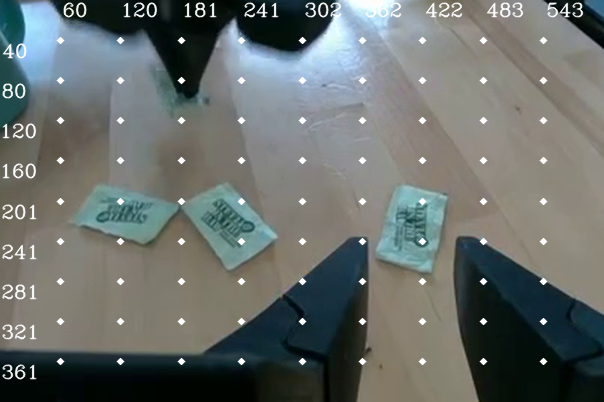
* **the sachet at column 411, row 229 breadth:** 1.4 inches
